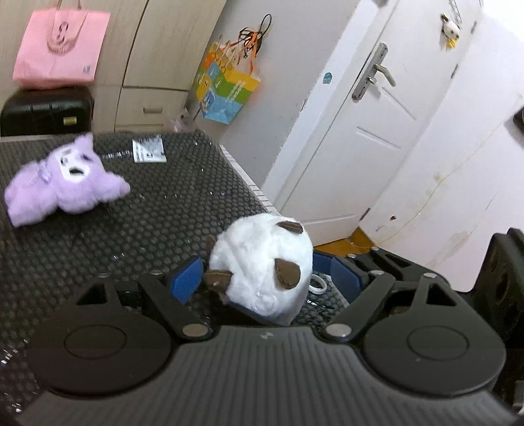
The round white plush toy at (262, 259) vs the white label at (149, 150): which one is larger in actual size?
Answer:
round white plush toy
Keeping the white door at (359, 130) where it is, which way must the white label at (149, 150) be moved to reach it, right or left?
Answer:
right
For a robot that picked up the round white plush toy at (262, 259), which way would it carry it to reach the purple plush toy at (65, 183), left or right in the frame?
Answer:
left
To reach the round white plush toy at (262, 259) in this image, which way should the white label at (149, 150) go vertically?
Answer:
down
